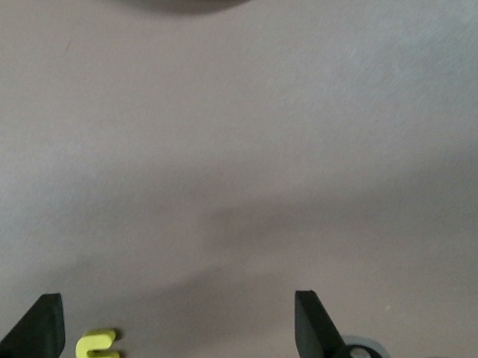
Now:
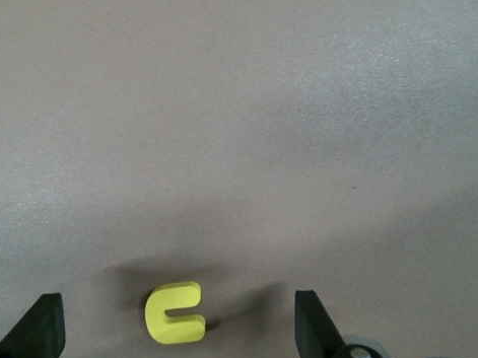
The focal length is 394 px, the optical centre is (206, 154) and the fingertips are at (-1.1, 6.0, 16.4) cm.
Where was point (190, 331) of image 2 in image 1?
out of view
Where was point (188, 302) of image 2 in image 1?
[103, 345]
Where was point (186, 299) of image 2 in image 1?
[102, 343]
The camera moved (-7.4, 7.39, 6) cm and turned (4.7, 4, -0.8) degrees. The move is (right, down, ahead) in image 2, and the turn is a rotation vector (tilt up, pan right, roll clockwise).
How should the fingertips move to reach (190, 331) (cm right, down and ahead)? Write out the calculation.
In image 1: out of view, so can't triangulate
Depth ~ 16.6 cm
Right of the camera = (x - centre x) * depth / focal length = (190 - 206) * 16.6 / 394 = -0.7 cm
Down from the camera = (y - centre y) * depth / focal length = (331 - 154) * 16.6 / 394 = 7.5 cm
Offset = (right, down, depth) - fingertips = (-0.7, 7.5, 16.6) - (-1.1, 6.0, 16.4) = (0.4, 1.5, 0.2) cm
Would closing now pinch that exact spot? maybe
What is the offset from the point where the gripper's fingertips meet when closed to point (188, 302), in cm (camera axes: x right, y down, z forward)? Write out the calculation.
In image 1: (103, 345)
Lens distortion: small
With the camera's turn undone = (103, 345) rotated by (-4.7, -4, 0.8) degrees = (64, 390)
Parallax in x = 64 - 188 = -124 px
Pixels from centre = 64 - 206 = -142 px
Depth = (focal length * move right - pixels from centre * move ahead) / parallax = (394 * (-7.4) - (-142) * 6) / (-124) = (-2915.6 - (-852)) / (-124) = -2063.6 / (-124) = 16.6 cm
Right of the camera = (x - centre x) * depth / focal length = (188 - 206) * 16.6 / 394 = -0.8 cm
Down from the camera = (y - centre y) * depth / focal length = (302 - 154) * 16.6 / 394 = 6.2 cm
Offset = (right, down, depth) - fingertips = (-0.8, 6.2, 16.6) - (-1.1, 6.0, 16.4) = (0.3, 0.2, 0.2) cm
Would closing now pinch that exact spot? yes
